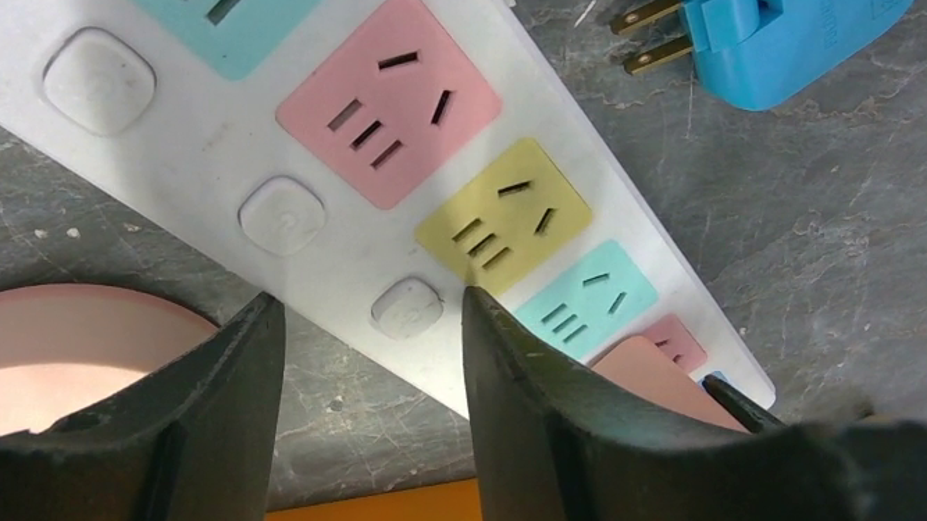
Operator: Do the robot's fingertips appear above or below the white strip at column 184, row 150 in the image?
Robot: Below.
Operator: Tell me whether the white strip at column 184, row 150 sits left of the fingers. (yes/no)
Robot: Yes.
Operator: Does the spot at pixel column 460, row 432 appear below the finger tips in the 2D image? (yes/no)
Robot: Yes.
